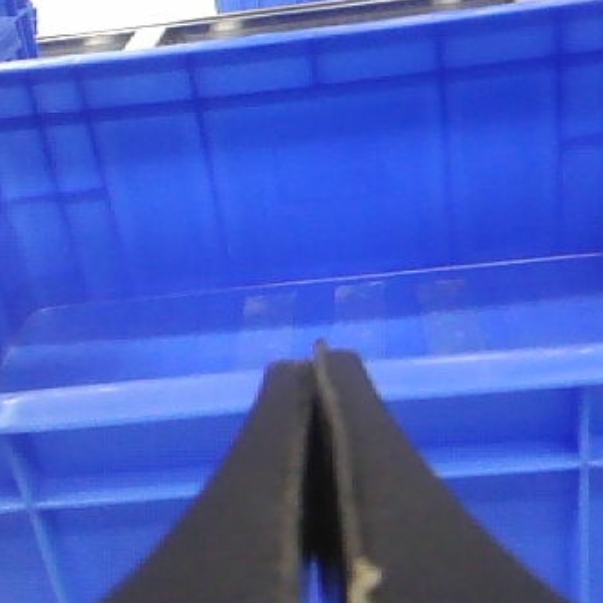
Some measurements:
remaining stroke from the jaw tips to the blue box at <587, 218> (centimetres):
39.4
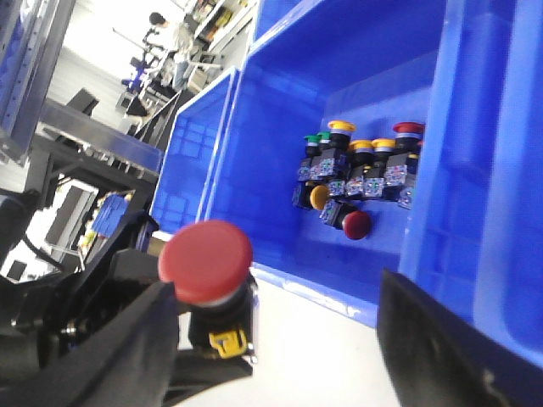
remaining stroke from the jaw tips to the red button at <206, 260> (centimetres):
4.9
